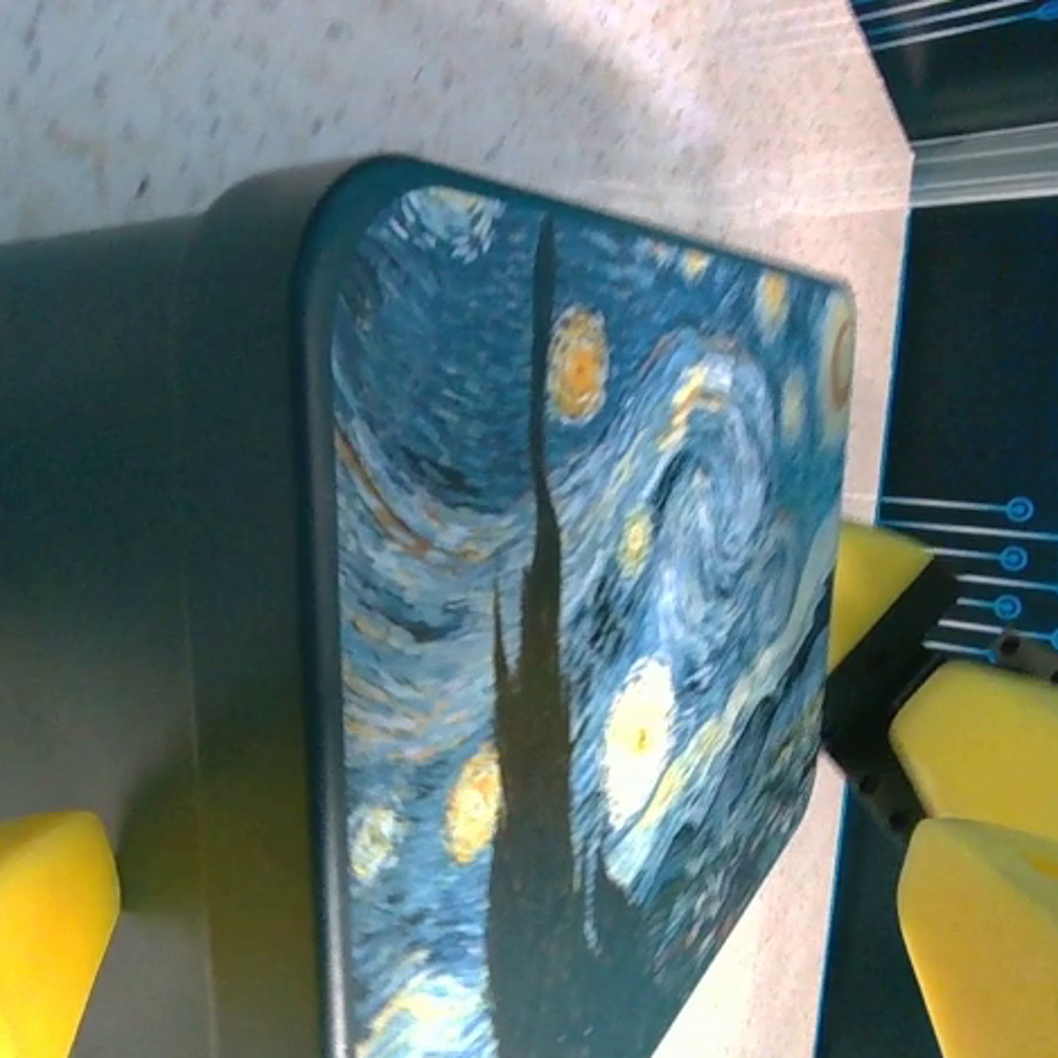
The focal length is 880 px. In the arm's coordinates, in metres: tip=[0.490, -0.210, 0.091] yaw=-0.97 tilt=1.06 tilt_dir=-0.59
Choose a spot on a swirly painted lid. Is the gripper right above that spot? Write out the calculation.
Swirly painted lid: pixel (558, 610)
Where the gripper would land: (497, 860)
Offset right in the image: about 0.010 m
Offset up in the image: about 0.026 m
Image right, in the arm's axes = (cos(yaw), sin(yaw)) = (cos(-0.97), sin(-0.97)) = (0.565, -0.825)
Image up, in the arm's axes = (-sin(yaw), cos(yaw)) = (0.825, 0.565)
Move = offset right * image right + offset up * image up = 0.010 * (0.565, -0.825) + 0.026 * (0.825, 0.565) = (0.027, 0.006) m
Target = tip + move = (0.490, -0.210) + (0.027, 0.006) = (0.517, -0.204) m
Distance to move = sqrt(0.027^2 + 0.006^2) = 0.028 m
Lined up (within 0.02 m)? 0.028 >= 0.02, so no
